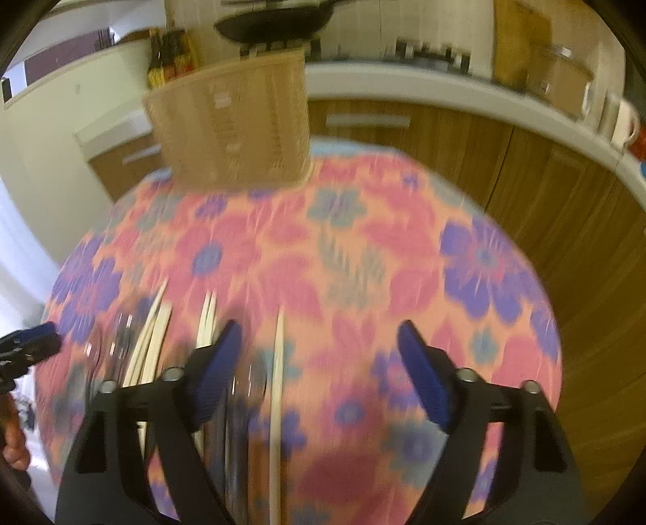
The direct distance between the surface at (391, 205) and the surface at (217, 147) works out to 19.2 cm.
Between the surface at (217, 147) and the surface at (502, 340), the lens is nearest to the surface at (502, 340).
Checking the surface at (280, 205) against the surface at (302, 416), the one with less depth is the surface at (302, 416).
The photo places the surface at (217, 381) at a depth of 8.1 cm.
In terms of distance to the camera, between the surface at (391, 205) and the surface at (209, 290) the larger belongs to the surface at (391, 205).
